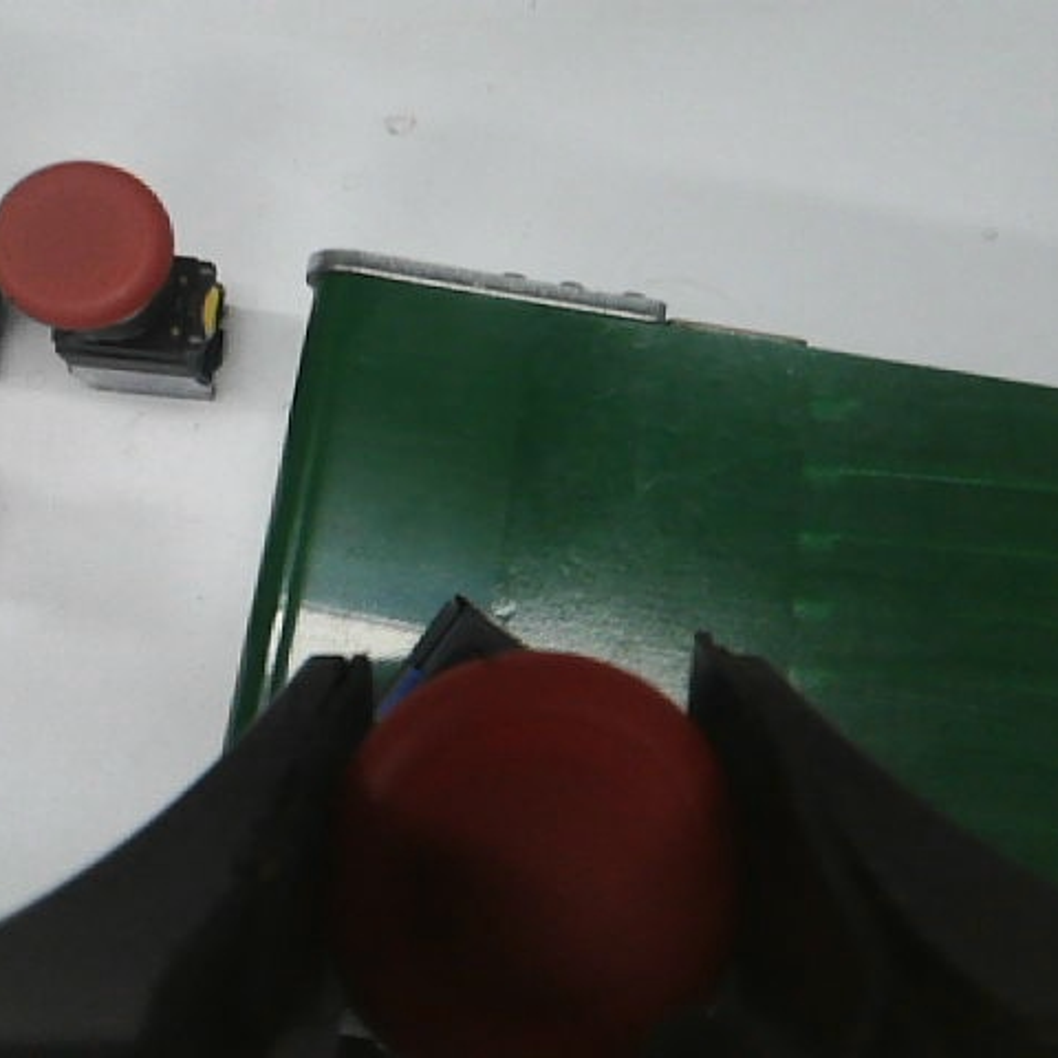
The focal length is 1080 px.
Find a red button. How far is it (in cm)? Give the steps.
Position in the image: (78, 232)
Edge pixels: (80, 162), (80, 329)
Apparent span = 329 - 162 = 167 px
Real span ≈ 3.7 cm
Distance = focal length * real span / apparent span = 1080 * 3.7 / 167 = 23.9 cm
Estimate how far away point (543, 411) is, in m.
0.24
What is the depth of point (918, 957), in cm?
7.0
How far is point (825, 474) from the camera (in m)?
0.24
